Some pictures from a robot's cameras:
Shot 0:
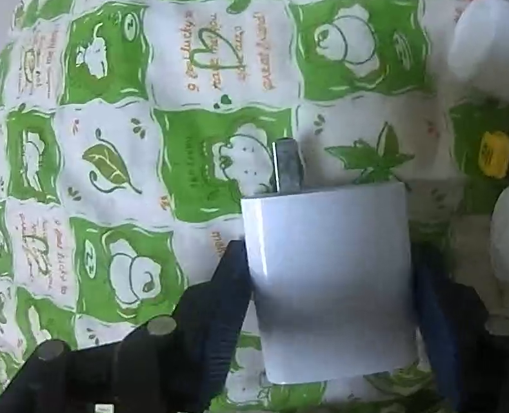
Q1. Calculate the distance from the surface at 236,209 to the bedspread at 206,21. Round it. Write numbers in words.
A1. Six centimetres.

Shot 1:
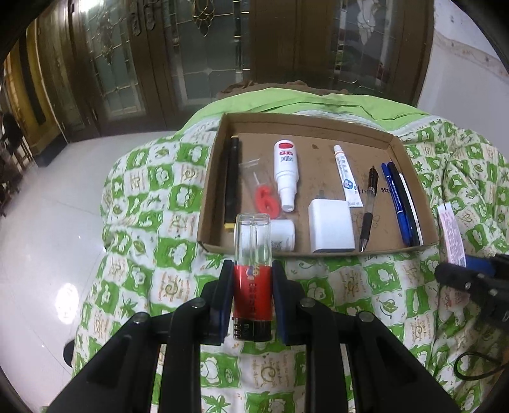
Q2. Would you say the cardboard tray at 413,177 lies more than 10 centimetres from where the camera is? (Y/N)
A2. Y.

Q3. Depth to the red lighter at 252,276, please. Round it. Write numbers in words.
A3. Eleven centimetres.

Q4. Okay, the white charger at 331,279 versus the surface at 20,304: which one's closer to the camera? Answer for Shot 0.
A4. The white charger at 331,279.

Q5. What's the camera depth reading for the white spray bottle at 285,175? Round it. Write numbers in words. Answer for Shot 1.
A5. Twenty-two centimetres.

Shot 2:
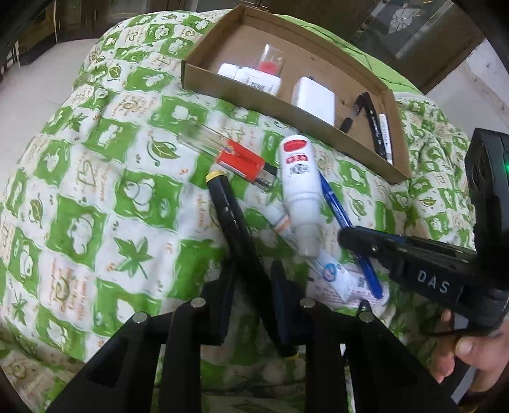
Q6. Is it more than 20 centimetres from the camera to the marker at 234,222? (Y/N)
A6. N.

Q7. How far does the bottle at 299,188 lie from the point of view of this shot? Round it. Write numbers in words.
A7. Thirteen centimetres.

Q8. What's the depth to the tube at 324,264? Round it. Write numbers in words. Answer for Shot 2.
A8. Fourteen centimetres.

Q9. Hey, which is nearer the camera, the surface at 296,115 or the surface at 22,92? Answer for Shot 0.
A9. The surface at 296,115.

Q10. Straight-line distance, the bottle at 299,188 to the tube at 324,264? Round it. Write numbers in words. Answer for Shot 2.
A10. Six centimetres.

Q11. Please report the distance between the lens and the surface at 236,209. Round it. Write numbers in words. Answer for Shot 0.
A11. Twelve centimetres.

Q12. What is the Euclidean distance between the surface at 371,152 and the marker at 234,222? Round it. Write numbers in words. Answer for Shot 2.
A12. Seventeen centimetres.

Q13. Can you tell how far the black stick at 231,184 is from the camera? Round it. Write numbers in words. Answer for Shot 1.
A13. Twenty-three centimetres.

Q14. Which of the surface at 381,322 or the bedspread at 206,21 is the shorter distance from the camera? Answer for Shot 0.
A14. The surface at 381,322.

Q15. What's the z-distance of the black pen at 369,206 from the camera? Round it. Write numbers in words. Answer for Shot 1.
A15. Twenty-two centimetres.

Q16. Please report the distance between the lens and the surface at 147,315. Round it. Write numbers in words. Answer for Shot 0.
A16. Thirteen centimetres.

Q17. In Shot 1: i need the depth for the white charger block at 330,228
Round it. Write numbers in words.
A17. Nineteen centimetres.

